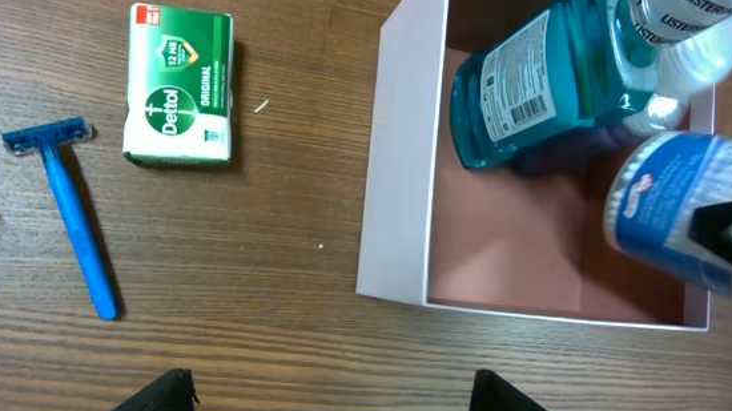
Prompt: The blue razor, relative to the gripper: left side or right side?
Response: Left.

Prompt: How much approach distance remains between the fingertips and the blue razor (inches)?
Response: Approximately 6.3 inches.

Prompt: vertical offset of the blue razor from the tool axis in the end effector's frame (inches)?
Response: 0.8 inches up.

